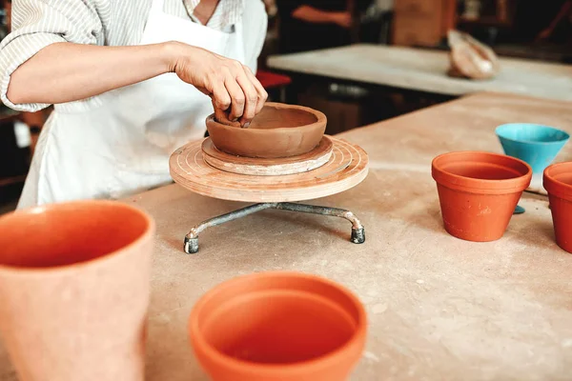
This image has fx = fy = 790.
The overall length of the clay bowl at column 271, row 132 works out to six inches.
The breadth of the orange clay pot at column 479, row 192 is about five inches.
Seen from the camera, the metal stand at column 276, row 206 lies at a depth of forty-two inches.
